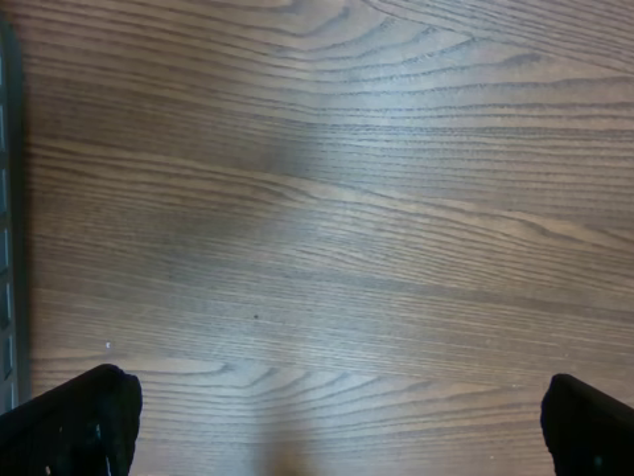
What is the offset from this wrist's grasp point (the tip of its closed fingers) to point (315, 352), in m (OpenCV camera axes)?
(-0.005, 0.063, 0.270)

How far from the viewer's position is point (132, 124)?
0.988ft

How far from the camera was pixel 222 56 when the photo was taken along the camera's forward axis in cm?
29.3

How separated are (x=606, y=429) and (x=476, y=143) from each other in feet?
0.925

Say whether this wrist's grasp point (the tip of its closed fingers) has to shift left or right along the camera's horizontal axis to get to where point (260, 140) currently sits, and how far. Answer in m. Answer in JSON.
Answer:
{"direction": "left", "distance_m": 0.044}

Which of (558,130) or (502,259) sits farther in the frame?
(502,259)

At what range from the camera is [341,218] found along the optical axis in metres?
0.332

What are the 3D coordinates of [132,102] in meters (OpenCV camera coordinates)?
(-0.125, -0.092, 0.297)

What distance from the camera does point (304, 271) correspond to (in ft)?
1.124

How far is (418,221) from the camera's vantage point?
0.338 m

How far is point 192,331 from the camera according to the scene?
1.149 ft

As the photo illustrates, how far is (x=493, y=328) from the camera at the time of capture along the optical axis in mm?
372

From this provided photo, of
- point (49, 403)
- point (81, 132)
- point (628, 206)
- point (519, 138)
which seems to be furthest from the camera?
point (628, 206)

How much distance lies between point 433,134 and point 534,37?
0.327 feet

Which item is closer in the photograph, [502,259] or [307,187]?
[307,187]

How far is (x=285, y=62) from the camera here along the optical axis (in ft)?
0.973

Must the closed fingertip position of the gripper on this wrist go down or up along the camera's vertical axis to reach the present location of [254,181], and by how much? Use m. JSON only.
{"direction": "up", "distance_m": 0.075}

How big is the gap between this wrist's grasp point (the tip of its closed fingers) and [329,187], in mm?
240

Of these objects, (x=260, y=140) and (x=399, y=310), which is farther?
(x=399, y=310)

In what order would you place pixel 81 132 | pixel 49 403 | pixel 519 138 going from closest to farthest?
1. pixel 49 403
2. pixel 81 132
3. pixel 519 138

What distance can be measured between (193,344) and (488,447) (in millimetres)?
300

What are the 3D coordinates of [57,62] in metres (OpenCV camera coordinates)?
(-0.169, -0.114, 0.287)

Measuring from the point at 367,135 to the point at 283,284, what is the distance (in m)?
0.133

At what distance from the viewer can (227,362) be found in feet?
1.184

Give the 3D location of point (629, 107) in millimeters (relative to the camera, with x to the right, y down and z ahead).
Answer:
(247, -103, 324)

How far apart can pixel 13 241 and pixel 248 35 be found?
0.206m

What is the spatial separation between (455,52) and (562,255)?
0.194 m
